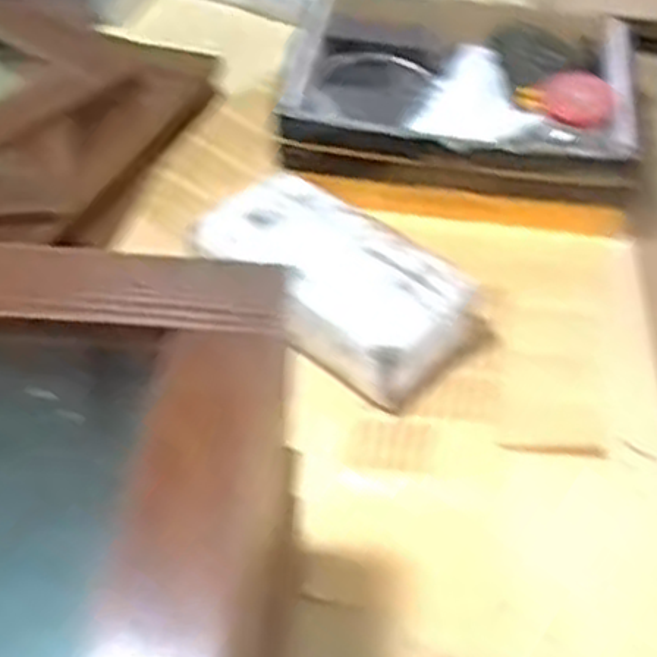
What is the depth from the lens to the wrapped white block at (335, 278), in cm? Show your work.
Edge pixels: (229, 196), (450, 361)
Actual size across the line of sight ≈ 20.8 cm
Apparent size = √((450 − 229)² + (361 − 196)²) = 276 px
Focal length ≈ 1030 px
Depth = focal length × actual size / apparent size = 1030 × 20.8 / 276 = 77.6 cm
